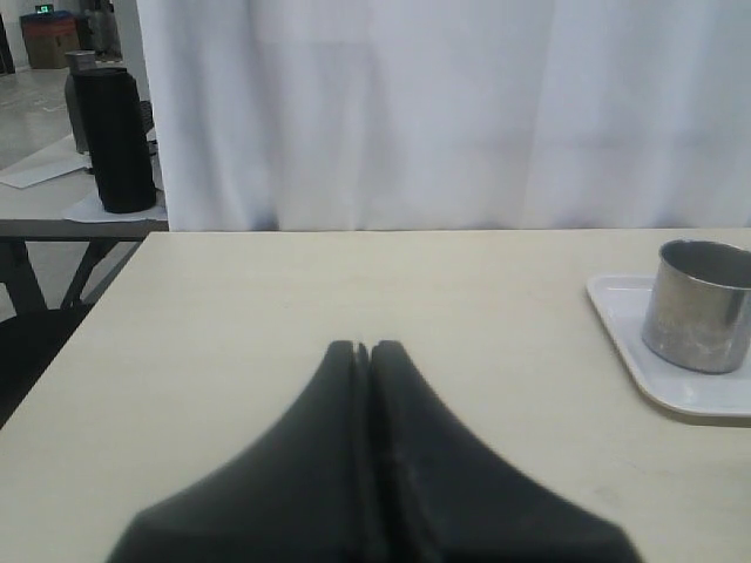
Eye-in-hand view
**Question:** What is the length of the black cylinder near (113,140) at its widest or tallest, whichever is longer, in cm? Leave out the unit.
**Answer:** 18.4

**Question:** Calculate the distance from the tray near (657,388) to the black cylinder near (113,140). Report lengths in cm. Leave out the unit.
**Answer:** 66.5

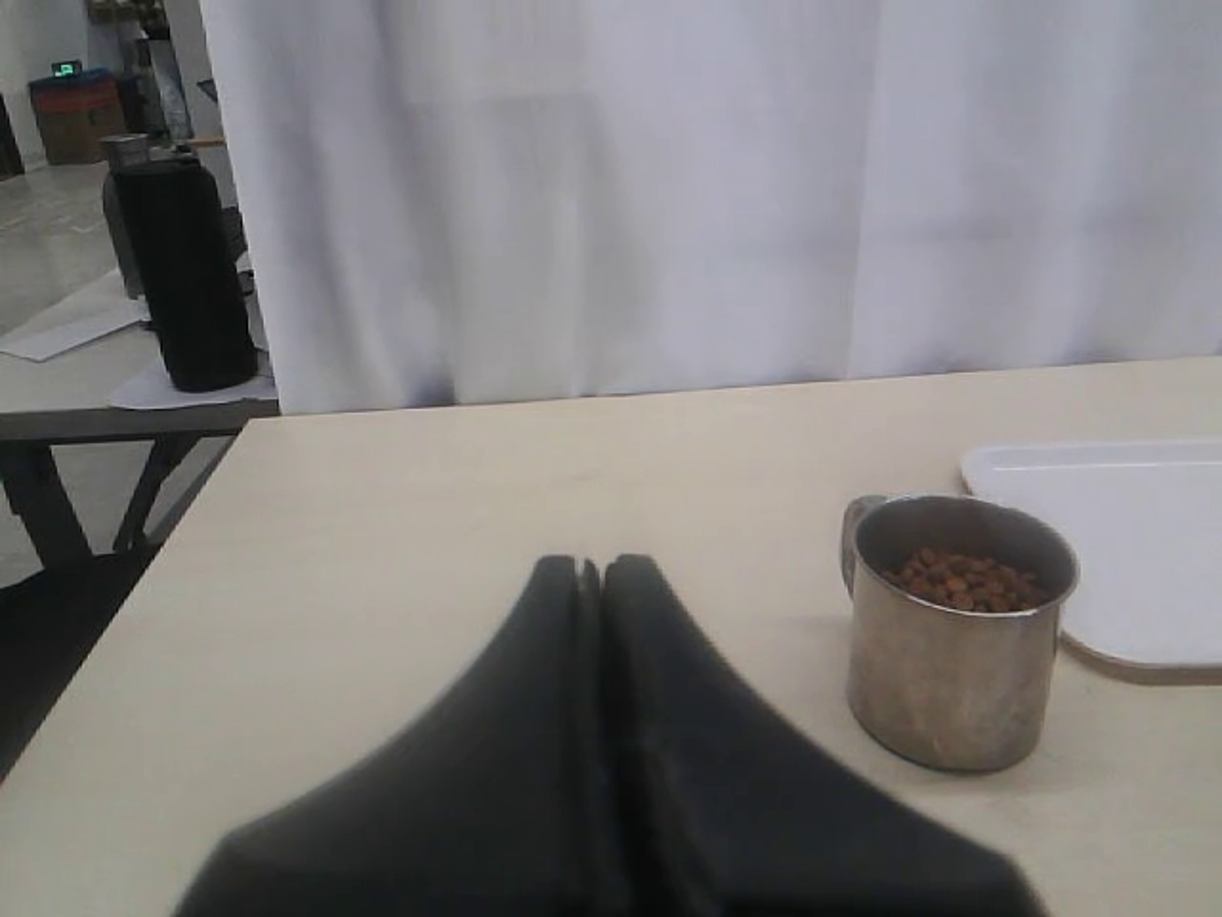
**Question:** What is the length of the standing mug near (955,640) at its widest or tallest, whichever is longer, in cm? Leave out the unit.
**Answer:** 10.7

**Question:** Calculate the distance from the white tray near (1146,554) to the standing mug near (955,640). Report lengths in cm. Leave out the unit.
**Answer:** 21.4

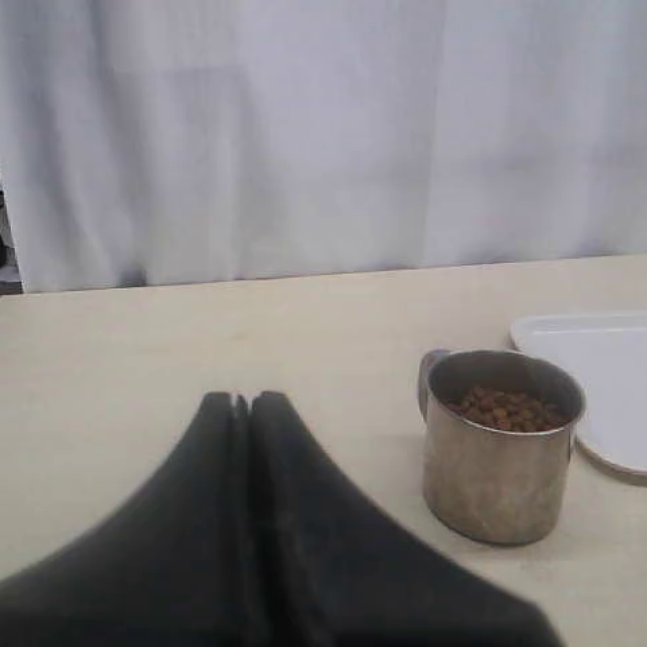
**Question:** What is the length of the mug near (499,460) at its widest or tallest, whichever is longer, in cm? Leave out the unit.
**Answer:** 10.8

